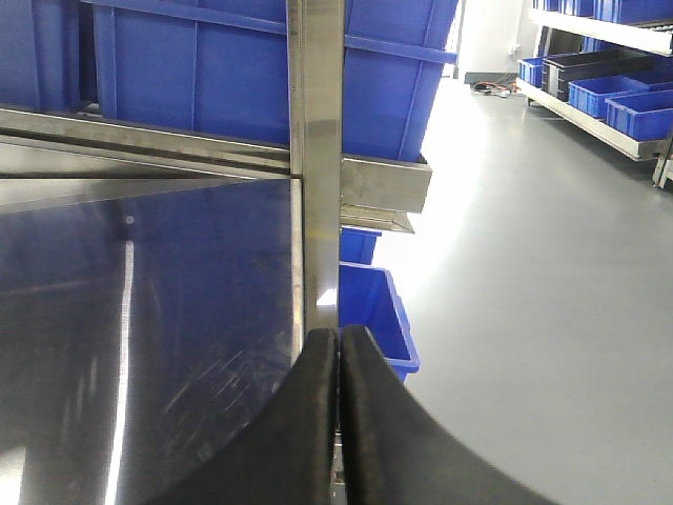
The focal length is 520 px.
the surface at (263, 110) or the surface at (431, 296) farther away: the surface at (431, 296)
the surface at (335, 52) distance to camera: 58.5 cm
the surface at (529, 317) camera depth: 170.7 cm
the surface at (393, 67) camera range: 69.9 cm
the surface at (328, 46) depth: 58.3 cm
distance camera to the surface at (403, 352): 110.3 cm
